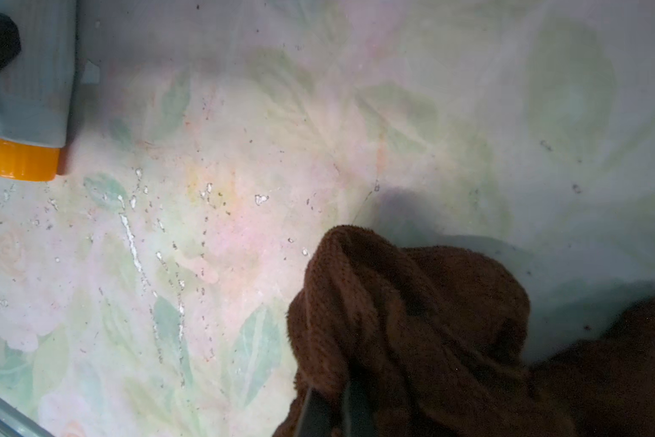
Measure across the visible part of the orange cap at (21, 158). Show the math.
Real size ≈ 1.9 cm
Edges: (17, 179), (24, 144)
Size in pixels = √((24 − 17)² + (179 − 144)²) = 36 px
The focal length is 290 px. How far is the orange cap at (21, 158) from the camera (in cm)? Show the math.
Depth = focal length × real size / size in pixels = 290 × 1.9 / 36 = 15.3 cm
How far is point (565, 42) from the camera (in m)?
0.10
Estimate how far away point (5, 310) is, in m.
0.21
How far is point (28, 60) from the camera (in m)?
0.14
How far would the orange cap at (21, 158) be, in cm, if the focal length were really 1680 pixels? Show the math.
Depth = focal length × real size / size in pixels = 1680 × 1.9 / 36 = 88.7 cm
